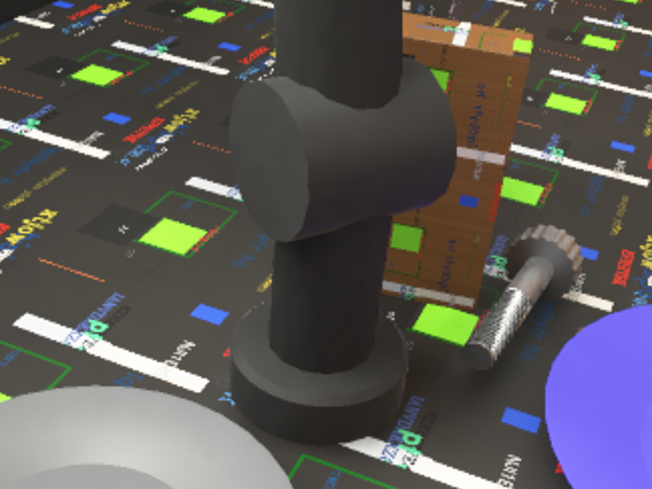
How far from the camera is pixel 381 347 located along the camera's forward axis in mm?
506

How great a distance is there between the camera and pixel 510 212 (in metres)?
0.713

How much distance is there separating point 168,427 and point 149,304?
12.2 cm

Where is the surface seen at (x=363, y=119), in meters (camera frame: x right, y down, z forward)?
(0.016, -0.054, 0.408)

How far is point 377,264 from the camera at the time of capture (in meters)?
0.460

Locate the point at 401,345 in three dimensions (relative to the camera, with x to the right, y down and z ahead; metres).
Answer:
(0.041, 0.055, 0.509)

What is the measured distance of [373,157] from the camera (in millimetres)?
410

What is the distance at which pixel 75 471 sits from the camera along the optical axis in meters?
0.454

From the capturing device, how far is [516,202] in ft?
2.385

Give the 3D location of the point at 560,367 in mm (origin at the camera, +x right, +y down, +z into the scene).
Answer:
(134, 70, 529)

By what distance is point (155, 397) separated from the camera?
0.486 m

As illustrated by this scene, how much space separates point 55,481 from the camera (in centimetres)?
44.8

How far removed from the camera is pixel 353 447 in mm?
489
